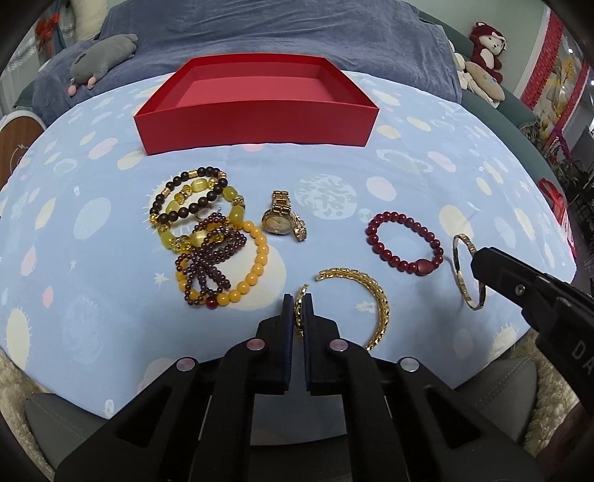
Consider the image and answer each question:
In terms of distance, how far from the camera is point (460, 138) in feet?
1.041

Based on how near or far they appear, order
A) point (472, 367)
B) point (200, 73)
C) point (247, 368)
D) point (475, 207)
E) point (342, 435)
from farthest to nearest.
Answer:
point (200, 73) → point (475, 207) → point (472, 367) → point (342, 435) → point (247, 368)

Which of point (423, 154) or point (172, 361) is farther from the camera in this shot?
point (423, 154)

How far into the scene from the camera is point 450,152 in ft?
0.893

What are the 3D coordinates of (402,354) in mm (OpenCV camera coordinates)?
(66, 71, 120)

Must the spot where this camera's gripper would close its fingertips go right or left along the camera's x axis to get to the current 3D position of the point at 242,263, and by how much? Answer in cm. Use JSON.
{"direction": "left", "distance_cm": 3.5}

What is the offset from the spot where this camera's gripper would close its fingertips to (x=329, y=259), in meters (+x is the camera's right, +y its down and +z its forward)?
(0.022, -0.022, 0.020)

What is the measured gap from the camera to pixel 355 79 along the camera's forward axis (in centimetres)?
38.9

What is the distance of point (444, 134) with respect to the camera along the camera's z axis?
30.6 centimetres

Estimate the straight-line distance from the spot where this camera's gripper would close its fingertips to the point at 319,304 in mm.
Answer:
15

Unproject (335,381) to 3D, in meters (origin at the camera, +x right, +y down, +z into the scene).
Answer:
(0.012, 0.046, 0.064)

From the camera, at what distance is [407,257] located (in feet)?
0.522

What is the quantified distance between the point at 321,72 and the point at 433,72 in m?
1.049

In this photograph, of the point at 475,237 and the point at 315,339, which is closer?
the point at 315,339

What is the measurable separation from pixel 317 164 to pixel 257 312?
0.465 feet

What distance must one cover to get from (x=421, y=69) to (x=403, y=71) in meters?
0.192

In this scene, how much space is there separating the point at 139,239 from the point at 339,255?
0.147 meters

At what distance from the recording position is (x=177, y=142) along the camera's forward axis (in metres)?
0.188

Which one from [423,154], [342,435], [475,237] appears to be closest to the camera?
[342,435]

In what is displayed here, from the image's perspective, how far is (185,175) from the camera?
17.3 cm

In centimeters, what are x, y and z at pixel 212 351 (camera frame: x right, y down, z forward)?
(-4.7, 6.2, 11.1)

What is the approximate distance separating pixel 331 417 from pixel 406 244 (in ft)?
0.440

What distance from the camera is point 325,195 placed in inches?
7.13

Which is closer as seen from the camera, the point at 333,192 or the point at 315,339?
the point at 315,339

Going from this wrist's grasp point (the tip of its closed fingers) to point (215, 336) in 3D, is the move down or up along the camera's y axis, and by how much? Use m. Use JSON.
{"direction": "down", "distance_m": 0.019}

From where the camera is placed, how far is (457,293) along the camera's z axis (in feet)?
0.483

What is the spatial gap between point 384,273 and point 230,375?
0.123 m
